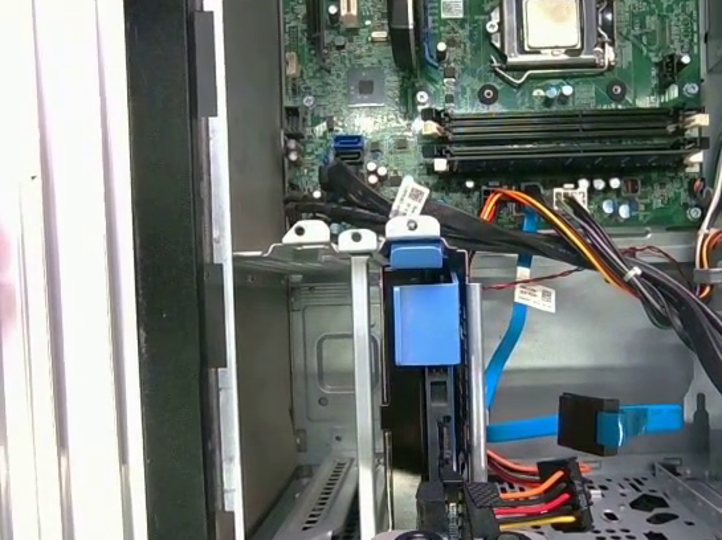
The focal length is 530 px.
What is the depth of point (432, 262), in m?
0.166
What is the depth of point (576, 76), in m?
0.306
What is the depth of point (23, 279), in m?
0.335
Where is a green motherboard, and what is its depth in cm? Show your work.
Pixel: (346, 86)
Opposite edges: (284, 103), (700, 103)
Apparent size = 700 − 284 = 416 px
True size ≈ 24.4 cm
Depth = focal length × true size ÷ apparent size = 530 × 24.4 ÷ 416 = 31.1 cm
